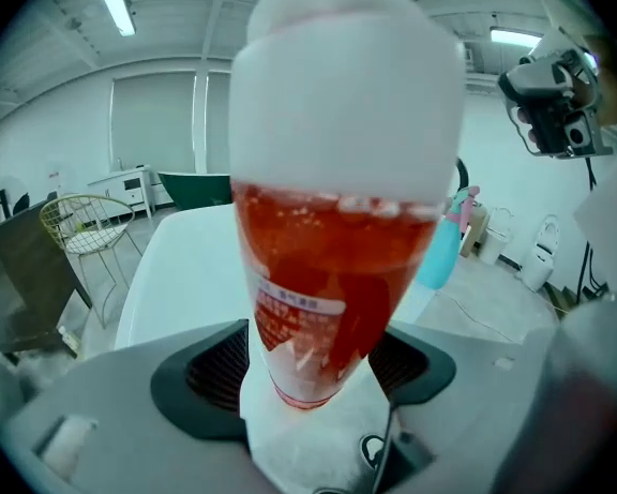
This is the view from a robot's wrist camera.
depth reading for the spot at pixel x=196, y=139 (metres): 2.15
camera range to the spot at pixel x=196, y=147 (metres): 2.21
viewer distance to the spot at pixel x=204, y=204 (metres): 2.25
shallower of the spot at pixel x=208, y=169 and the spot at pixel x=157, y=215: spot at pixel x=157, y=215
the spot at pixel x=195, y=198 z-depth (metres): 2.10
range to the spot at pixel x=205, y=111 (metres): 2.01
